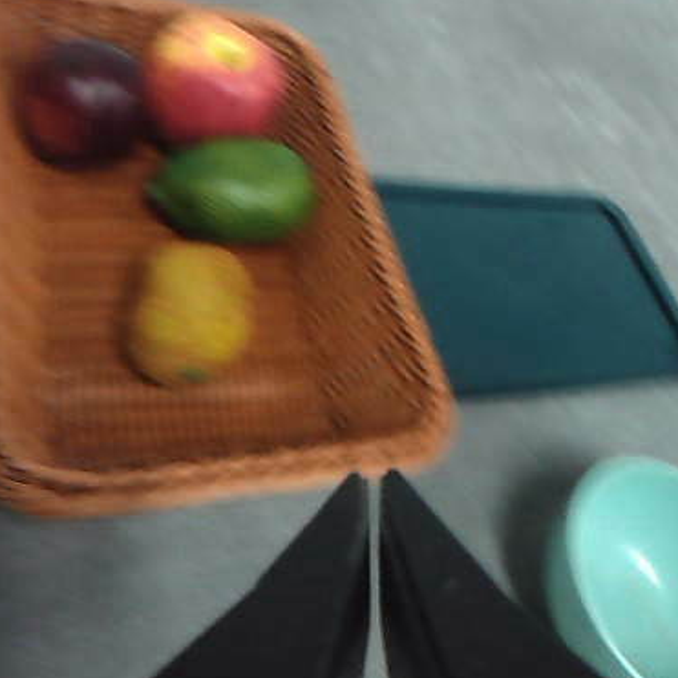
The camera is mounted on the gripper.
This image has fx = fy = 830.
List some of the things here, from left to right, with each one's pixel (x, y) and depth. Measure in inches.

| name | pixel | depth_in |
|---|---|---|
| red apple | [81, 101] | 15.5 |
| yellow fruit | [190, 318] | 13.7 |
| red apple | [205, 75] | 16.5 |
| green avocado | [234, 189] | 16.0 |

